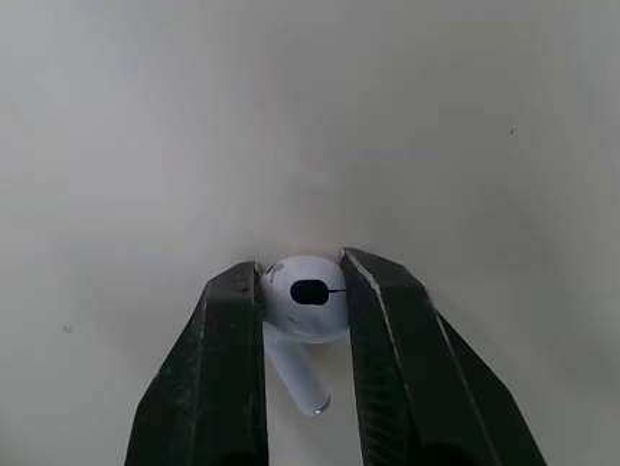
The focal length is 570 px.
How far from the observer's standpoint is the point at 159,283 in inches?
4.13

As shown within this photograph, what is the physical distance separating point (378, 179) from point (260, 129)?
23 millimetres

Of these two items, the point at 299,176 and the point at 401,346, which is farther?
the point at 299,176

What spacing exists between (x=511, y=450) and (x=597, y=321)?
53 millimetres

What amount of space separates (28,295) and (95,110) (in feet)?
0.125

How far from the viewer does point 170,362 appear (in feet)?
0.235

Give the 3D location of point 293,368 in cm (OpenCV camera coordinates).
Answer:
(-0.3, 2.4, 10.2)

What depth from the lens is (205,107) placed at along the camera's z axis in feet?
0.311

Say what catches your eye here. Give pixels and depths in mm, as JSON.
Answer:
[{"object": "earbud", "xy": [300, 299], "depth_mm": 94}]

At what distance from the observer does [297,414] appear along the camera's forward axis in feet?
0.349

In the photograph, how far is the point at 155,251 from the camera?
0.338ft

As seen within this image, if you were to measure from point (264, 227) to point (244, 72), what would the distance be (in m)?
0.028

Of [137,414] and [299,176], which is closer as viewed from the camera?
[137,414]

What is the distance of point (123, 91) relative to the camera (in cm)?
9.4

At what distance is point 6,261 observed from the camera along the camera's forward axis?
0.330 feet

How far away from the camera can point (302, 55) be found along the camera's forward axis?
3.64 inches

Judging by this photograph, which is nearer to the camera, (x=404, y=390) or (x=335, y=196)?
(x=404, y=390)

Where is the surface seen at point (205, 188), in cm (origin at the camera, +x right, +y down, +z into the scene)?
(-1.9, -0.8, 10.0)
